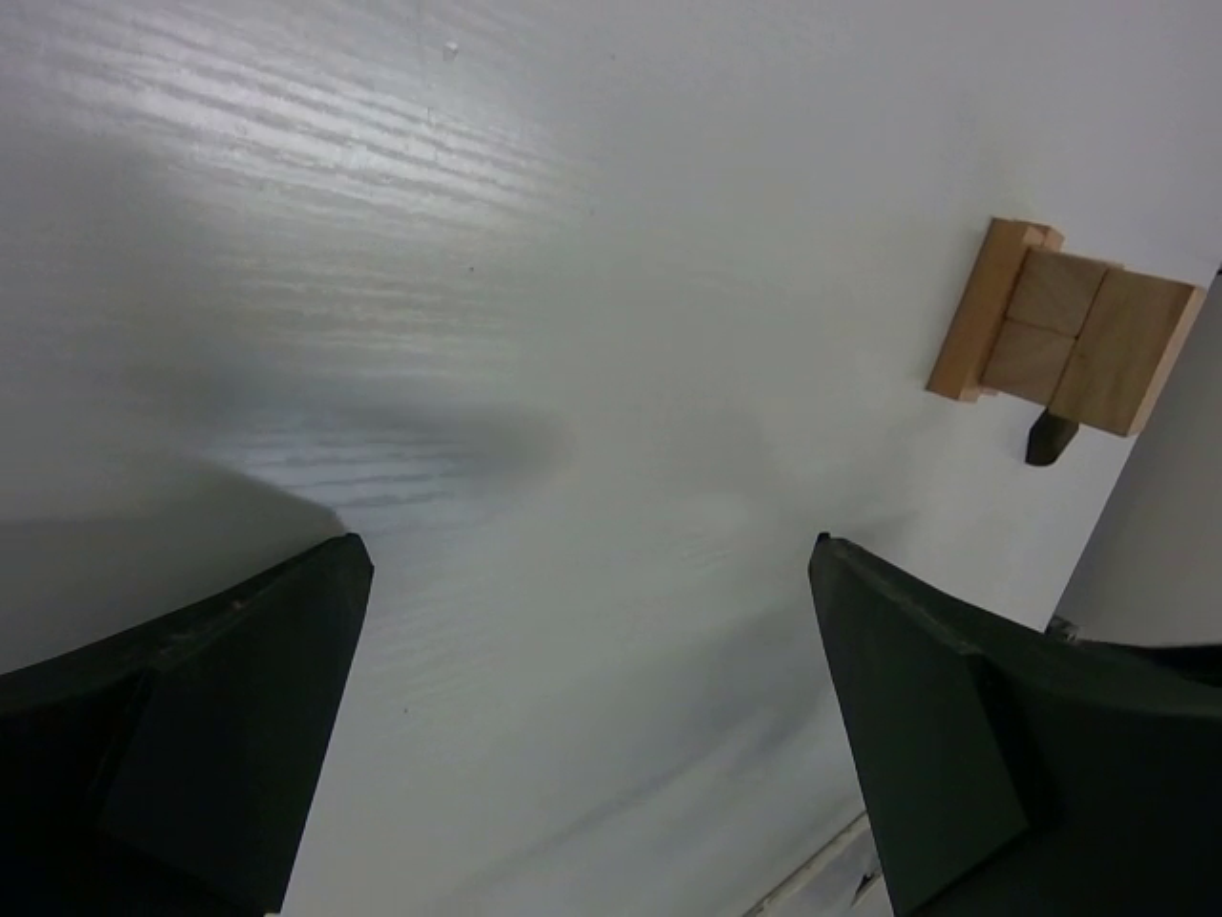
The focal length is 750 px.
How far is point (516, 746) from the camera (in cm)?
21.7
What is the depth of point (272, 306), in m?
0.122
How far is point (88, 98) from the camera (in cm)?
9.6
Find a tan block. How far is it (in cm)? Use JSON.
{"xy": [1028, 358], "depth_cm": 31.0}
